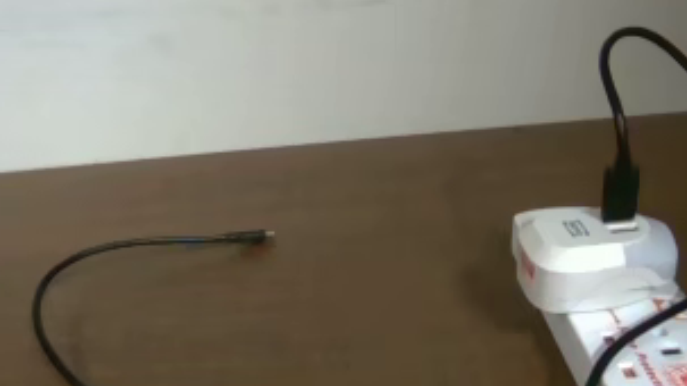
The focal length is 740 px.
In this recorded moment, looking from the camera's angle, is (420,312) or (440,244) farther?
(440,244)

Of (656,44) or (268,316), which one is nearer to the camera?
(268,316)

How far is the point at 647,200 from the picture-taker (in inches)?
20.21

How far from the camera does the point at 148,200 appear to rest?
549 mm

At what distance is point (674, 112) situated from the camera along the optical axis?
0.647m

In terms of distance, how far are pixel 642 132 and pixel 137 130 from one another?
0.410 metres

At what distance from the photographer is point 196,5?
56.9cm

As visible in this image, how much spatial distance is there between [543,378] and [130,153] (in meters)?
0.399

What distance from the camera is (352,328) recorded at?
0.400 meters

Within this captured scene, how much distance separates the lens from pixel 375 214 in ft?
1.683

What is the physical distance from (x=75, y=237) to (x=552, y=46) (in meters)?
0.399

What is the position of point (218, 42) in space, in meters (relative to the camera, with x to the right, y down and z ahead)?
(-0.100, -0.119, 0.584)

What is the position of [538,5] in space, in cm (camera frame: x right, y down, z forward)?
(14.9, -14.4, 59.7)

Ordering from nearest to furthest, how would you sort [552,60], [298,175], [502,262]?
[502,262] → [298,175] → [552,60]

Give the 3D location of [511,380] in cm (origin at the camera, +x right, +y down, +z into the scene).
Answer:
(8.0, 9.0, 35.9)

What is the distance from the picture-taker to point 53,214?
0.538 m

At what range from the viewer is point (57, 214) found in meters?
0.537

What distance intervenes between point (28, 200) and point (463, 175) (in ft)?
1.107

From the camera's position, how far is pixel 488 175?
1.835 feet

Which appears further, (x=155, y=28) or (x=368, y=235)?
(x=155, y=28)

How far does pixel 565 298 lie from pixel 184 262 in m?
0.235

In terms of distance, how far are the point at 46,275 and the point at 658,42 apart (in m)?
0.499

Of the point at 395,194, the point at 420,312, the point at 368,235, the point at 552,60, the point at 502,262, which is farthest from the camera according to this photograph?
the point at 552,60
